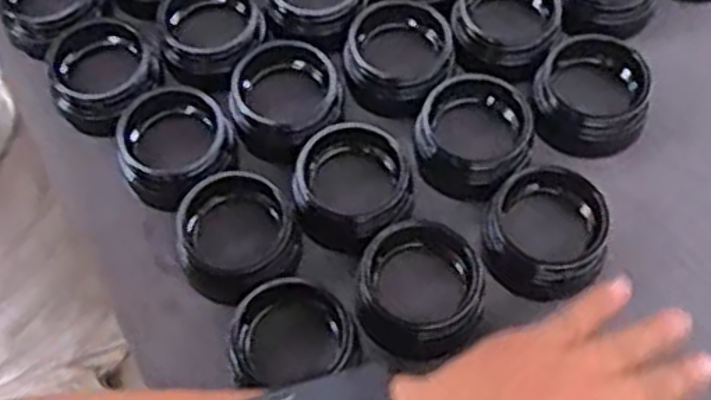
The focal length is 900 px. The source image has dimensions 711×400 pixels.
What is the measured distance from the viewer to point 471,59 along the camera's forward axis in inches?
22.00

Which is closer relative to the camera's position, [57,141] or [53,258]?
[57,141]

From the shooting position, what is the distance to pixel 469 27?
0.559 meters

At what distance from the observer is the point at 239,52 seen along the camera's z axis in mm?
549

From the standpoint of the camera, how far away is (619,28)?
1.843 ft

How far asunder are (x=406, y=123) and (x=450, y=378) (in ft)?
0.655

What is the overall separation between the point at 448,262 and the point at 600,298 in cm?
8.3

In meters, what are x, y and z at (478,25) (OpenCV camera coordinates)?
(0.076, -0.108, 0.558)

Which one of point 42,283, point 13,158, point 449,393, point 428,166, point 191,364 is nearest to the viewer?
point 449,393

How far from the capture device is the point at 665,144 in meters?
0.524

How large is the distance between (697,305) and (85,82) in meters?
0.377

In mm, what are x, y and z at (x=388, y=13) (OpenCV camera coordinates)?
(19, -111, 537)

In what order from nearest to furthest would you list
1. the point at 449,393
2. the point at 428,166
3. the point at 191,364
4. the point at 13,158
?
the point at 449,393 → the point at 191,364 → the point at 428,166 → the point at 13,158

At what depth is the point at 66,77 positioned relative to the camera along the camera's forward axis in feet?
1.818

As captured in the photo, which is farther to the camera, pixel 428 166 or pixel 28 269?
pixel 28 269

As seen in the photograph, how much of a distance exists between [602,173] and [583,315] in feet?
0.415

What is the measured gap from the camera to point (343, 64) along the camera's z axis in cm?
56.0

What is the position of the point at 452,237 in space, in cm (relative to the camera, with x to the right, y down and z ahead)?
(4.9, 1.9, 46.3)

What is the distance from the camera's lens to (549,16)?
541 mm

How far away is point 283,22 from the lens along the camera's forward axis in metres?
0.583

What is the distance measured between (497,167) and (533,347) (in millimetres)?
141

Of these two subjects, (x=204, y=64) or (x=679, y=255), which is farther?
(x=204, y=64)

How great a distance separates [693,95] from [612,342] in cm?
20.0
